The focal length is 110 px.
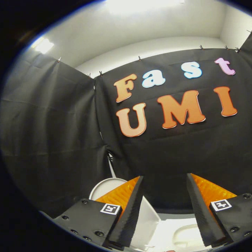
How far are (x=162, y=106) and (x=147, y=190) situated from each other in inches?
41.04

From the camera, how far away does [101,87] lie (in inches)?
52.75

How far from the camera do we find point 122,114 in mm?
1172

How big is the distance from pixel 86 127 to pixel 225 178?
4.864 feet

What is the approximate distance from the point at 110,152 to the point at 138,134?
0.453 m

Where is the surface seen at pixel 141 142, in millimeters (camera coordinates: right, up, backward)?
(144, -176, -1071)

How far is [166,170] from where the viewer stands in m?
0.947

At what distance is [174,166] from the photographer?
900 millimetres

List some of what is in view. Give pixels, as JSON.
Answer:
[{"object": "white toilet bowl", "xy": [181, 234]}, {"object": "white toilet lid", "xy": [107, 186]}]

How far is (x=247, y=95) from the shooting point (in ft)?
1.867

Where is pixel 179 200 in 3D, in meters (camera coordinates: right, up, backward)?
(0.483, -0.932, -0.879)

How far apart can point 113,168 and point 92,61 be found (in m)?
1.917

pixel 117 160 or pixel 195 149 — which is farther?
pixel 117 160

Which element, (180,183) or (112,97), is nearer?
(180,183)

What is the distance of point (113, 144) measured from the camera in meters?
1.263

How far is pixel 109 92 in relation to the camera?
1.272 meters

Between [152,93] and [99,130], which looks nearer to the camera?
[152,93]

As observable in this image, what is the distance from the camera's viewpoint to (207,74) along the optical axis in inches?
30.86
